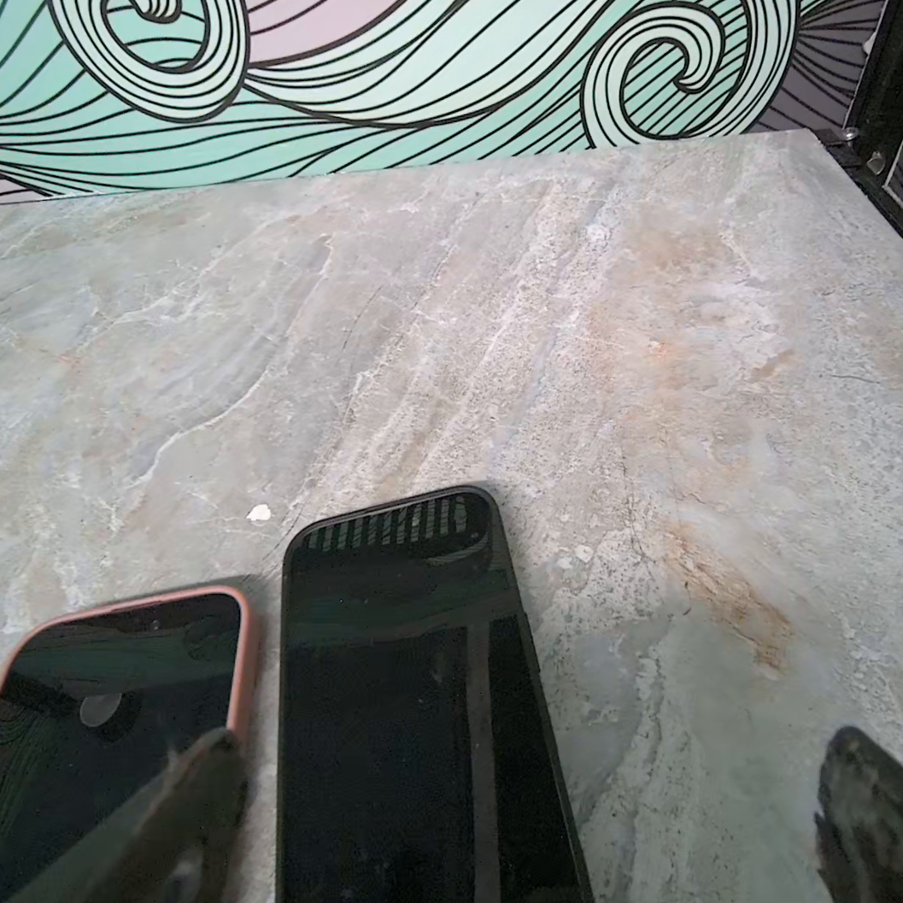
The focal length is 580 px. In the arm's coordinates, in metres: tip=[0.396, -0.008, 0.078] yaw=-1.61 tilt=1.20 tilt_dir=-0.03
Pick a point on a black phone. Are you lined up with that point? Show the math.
Black phone: pixel (427, 833)
Going straight down, the gripper lands at: (527, 834)
Gap right in the picture ≈ -0.025 m
Gap up in the picture ≈ 0.001 m
Picture right, in the arm's axes = (cos(yaw), sin(yaw)) = (cos(-1.61), sin(-1.61)) = (-0.039, -0.999)
Picture up, in the arm's axes = (-sin(yaw), cos(yaw)) = (0.999, -0.039)
Move = gap right × picture right + gap up × picture up = -0.025 × (-0.039, -0.999) + 0.001 × (0.999, -0.039) = (0.002, 0.025) m
Target = tip + move = (0.396, -0.008) + (0.002, 0.025) = (0.398, 0.017) m
Distance to move = √(0.002² + 0.025²) = 0.025 m
Lined up (within 0.02 m)? 0.025 ≥ 0.02, so no
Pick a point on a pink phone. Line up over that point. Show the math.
Pink phone: pixel (131, 677)
Going straight down, the gripper lands at: (527, 834)
Gap right in the picture ≈ -0.118 m
Gap up in the picture ≈ 0.038 m
Picture right, in the arm's axes = (cos(yaw), sin(yaw)) = (cos(-1.61), sin(-1.61)) = (-0.039, -0.999)
Picture up, in the arm's axes = (-sin(yaw), cos(yaw)) = (0.999, -0.039)
Move = gap right × picture right + gap up × picture up = -0.118 × (-0.039, -0.999) + 0.038 × (0.999, -0.039) = (0.043, 0.116) m
Target = tip + move = (0.396, -0.008) + (0.043, 0.116) = (0.439, 0.108) m
Distance to move = √(0.043² + 0.116²) = 0.124 m
Lined up to begin with (within 0.02 m)? 0.124 ≥ 0.02, so no
